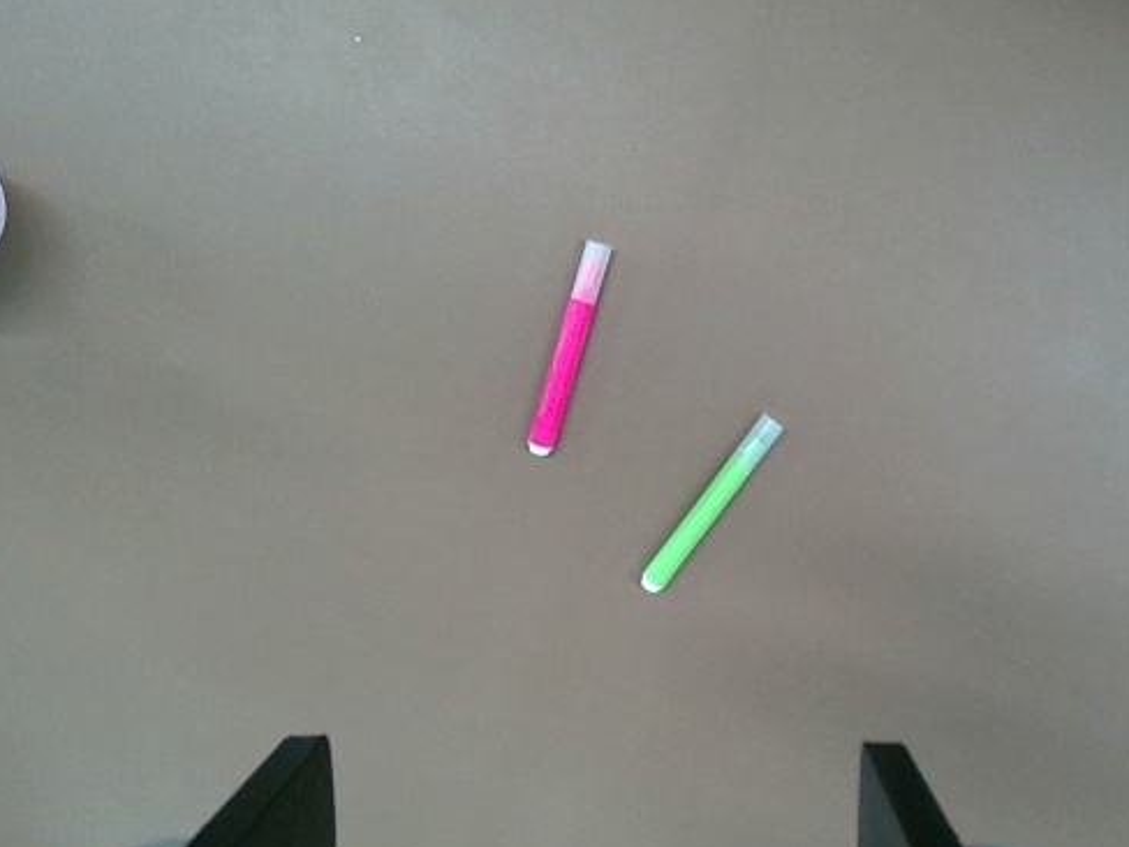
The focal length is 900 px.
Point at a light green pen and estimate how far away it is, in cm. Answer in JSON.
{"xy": [764, 433], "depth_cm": 54.4}
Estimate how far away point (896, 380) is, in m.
0.543
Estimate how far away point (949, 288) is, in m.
0.532
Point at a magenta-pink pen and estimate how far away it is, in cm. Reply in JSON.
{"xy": [549, 417], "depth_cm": 54.7}
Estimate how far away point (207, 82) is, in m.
0.525
